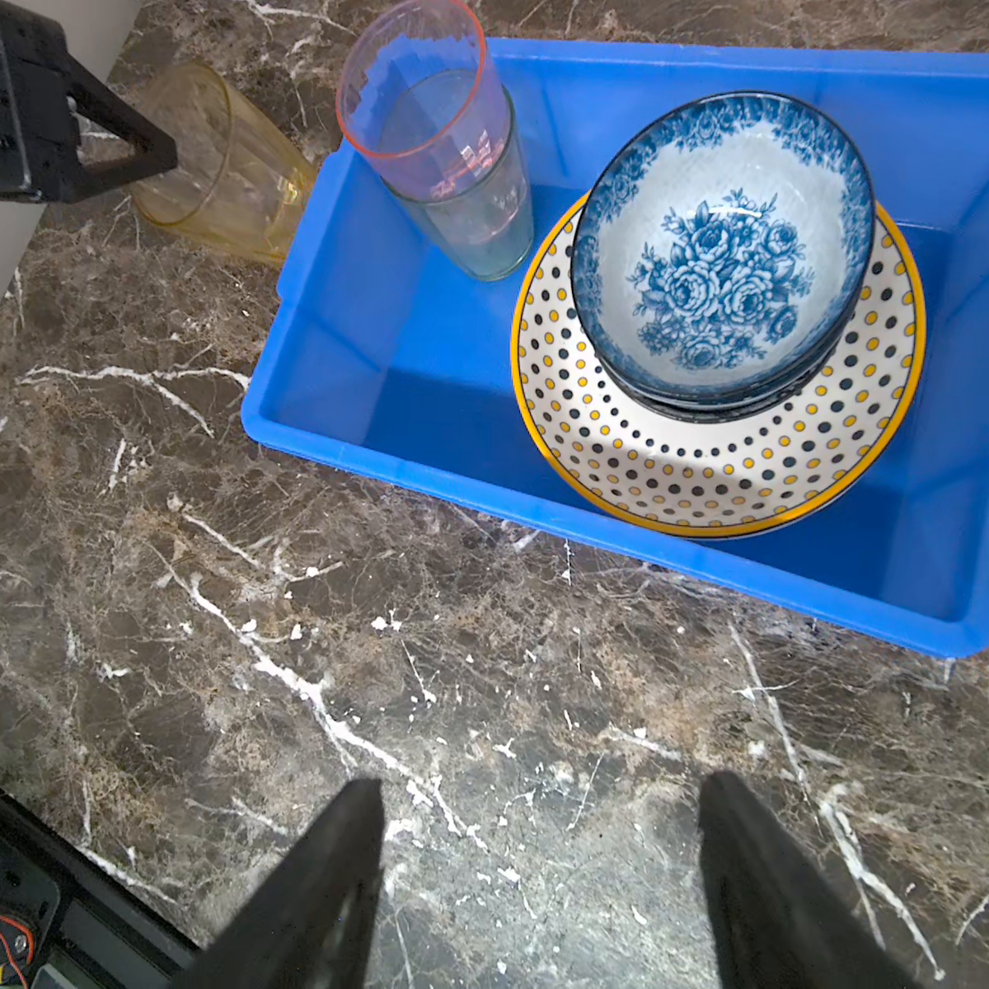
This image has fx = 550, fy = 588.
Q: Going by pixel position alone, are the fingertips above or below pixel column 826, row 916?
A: above
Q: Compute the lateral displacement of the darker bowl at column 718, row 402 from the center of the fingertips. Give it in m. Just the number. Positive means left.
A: -0.076
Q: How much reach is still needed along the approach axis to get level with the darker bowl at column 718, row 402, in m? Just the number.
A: 0.159
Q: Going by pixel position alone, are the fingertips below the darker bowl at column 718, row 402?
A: yes
